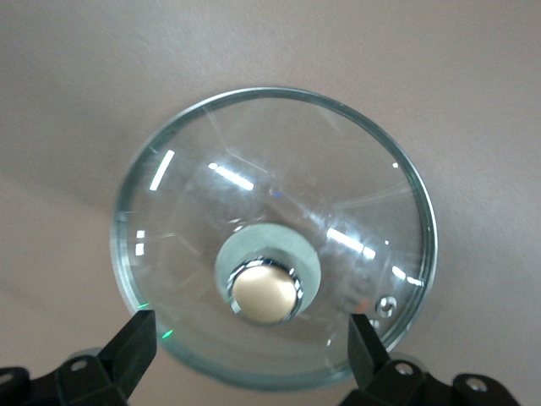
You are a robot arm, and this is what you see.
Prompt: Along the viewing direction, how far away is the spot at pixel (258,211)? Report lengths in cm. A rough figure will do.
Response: I'd say 24 centimetres.

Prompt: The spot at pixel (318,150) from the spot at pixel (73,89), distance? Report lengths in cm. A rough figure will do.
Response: 18 centimetres

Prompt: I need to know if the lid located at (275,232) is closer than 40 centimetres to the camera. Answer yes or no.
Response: yes

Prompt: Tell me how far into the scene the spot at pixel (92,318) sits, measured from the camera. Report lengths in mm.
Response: 270 millimetres, roughly.

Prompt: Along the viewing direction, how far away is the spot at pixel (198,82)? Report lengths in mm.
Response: Close to 220 millimetres.

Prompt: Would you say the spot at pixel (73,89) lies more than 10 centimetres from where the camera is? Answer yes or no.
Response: yes

